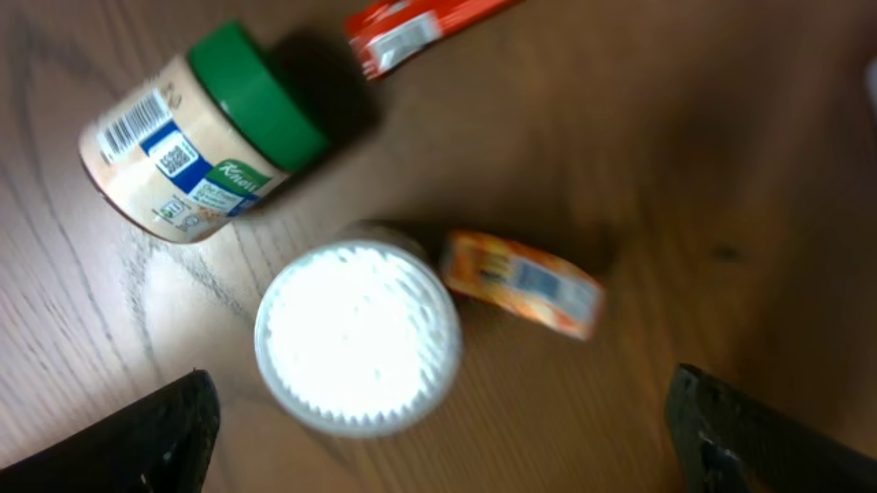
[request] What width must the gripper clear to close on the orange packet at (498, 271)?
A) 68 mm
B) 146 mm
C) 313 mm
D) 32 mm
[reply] D)
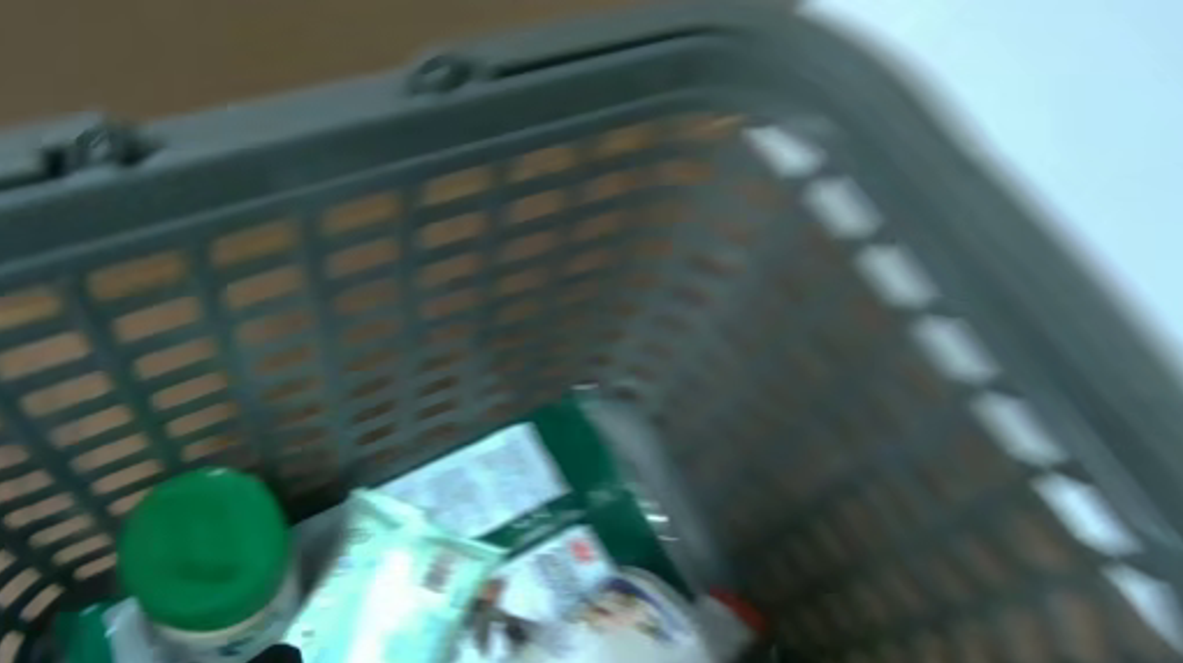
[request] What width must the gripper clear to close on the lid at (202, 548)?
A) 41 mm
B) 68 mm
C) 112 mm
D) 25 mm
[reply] B)
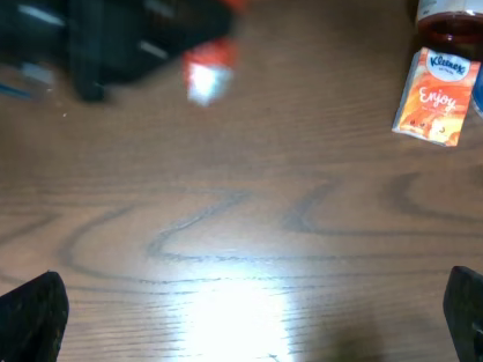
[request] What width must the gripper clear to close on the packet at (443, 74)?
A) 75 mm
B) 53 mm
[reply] B)
